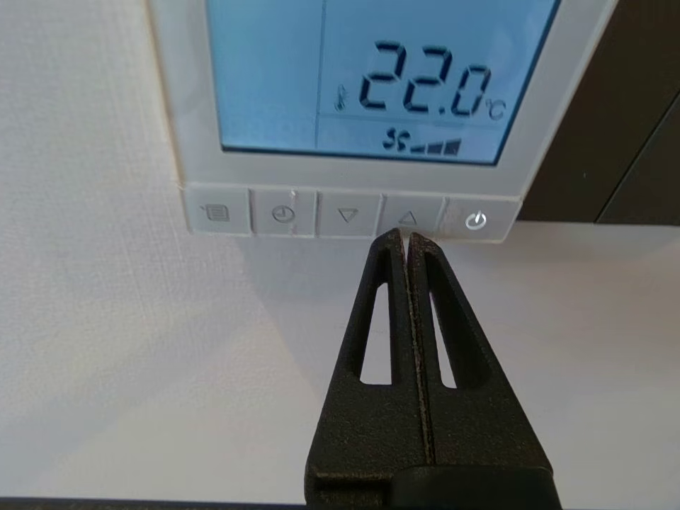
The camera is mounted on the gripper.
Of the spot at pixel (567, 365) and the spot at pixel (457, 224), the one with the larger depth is the spot at pixel (567, 365).
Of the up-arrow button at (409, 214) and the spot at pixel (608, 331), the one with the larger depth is the spot at pixel (608, 331).
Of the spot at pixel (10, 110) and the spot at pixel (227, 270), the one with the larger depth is the spot at pixel (227, 270).
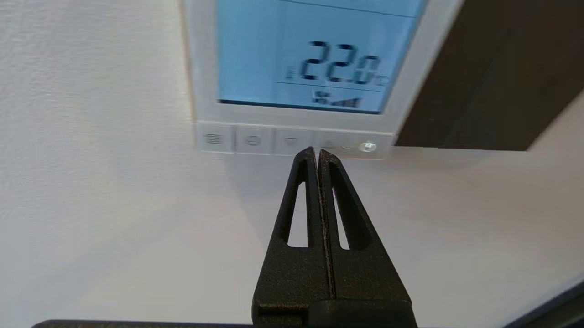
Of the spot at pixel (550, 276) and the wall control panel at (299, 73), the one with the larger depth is the spot at pixel (550, 276).
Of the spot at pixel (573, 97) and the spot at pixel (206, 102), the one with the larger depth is the spot at pixel (573, 97).
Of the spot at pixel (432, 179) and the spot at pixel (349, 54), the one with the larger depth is the spot at pixel (432, 179).
